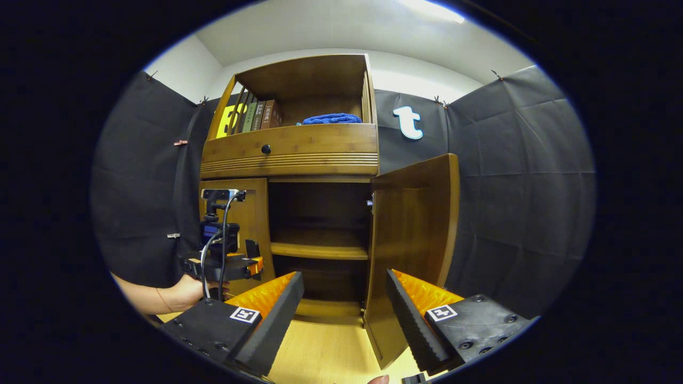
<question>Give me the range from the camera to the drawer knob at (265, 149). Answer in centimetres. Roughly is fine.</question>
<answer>12 cm.</answer>
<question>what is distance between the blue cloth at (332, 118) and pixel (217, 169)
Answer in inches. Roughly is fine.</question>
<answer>5 in.</answer>
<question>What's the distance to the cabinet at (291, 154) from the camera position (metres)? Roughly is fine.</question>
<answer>0.13 m.</answer>
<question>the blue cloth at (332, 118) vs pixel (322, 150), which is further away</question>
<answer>The blue cloth at (332, 118).</answer>
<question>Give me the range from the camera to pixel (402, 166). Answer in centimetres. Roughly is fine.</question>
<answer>30 cm.</answer>
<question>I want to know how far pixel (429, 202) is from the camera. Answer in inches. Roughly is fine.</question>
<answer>2 in.</answer>
